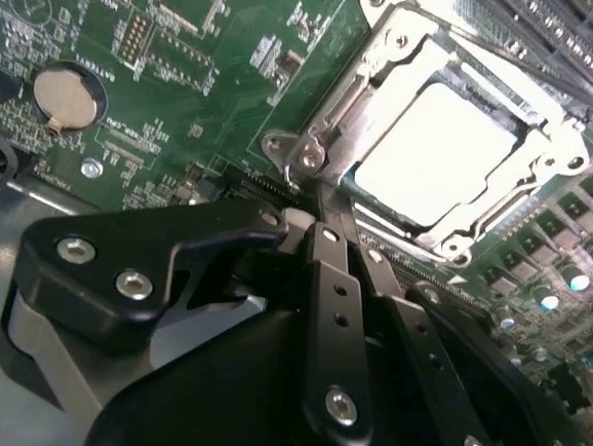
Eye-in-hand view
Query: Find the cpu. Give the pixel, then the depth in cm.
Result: <437, 152>, 14.0 cm
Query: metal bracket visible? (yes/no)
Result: yes
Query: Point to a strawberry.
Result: I'd need a view that shows the strawberry, and this one doesn't.
